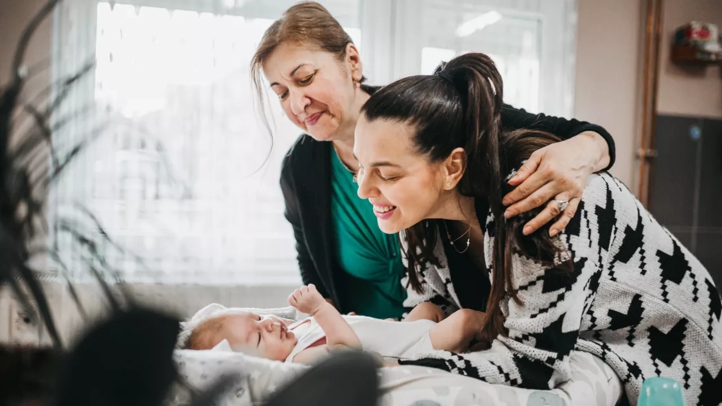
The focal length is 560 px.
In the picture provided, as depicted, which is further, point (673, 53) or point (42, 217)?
point (673, 53)

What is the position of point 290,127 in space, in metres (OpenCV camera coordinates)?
(-0.26, -0.28, 2.09)

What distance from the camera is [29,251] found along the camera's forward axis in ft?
0.87

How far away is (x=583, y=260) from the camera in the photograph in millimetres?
891

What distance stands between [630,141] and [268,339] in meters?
2.28

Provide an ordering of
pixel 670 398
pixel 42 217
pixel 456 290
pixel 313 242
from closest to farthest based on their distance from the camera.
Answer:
pixel 42 217 → pixel 670 398 → pixel 456 290 → pixel 313 242

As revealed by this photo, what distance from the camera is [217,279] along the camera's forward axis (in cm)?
191

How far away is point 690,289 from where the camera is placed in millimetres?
1060

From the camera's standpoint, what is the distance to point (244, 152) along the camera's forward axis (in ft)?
6.79

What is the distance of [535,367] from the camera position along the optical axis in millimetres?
889

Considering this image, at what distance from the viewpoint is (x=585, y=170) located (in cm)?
98

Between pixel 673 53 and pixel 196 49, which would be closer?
pixel 196 49

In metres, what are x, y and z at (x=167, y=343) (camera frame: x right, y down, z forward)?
(-0.09, 0.07, 0.27)

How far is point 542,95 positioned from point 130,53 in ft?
5.58

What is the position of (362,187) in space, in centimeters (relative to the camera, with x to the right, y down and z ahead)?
(0, -3, 96)

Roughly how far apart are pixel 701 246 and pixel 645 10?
1.20 metres

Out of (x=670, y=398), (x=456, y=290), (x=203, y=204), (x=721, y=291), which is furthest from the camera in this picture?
(x=721, y=291)

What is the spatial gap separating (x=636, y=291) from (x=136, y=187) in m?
0.86

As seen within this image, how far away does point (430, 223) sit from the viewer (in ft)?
3.67

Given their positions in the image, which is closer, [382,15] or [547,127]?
[547,127]

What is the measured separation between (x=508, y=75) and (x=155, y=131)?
1.46 metres

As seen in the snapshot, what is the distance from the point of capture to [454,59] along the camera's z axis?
38.8 inches

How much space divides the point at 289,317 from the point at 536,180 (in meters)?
0.68
